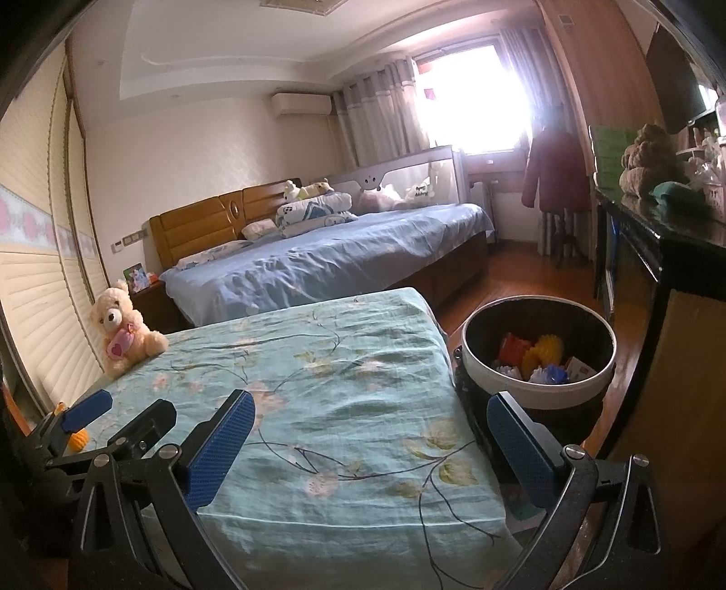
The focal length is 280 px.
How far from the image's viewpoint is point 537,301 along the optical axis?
36.0 cm

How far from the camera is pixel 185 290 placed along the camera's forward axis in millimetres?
1113

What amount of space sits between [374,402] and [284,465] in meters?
0.12

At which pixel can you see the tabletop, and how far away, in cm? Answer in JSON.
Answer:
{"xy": [318, 390], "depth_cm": 33.2}

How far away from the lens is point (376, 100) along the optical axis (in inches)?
102.66

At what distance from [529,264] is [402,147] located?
184.3 centimetres

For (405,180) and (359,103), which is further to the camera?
(359,103)

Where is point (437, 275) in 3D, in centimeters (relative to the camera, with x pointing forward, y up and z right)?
(140.8, 18.6, 35.5)

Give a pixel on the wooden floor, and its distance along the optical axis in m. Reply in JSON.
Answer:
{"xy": [513, 277], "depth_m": 1.785}

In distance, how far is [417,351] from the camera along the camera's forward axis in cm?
36.3

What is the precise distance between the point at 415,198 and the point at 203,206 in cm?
199.9

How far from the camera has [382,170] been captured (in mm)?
2256

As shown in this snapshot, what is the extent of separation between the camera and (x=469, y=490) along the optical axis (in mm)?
173

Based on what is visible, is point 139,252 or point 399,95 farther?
point 399,95

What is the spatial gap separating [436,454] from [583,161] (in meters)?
2.19

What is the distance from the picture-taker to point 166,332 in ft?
6.20

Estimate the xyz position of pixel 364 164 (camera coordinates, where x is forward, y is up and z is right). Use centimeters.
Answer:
(315.3, 184.4, -5.2)

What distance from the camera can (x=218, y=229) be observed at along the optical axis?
2.38 m

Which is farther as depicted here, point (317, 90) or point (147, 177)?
point (317, 90)

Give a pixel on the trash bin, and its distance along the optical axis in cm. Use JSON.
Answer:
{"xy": [537, 358], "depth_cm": 31.8}
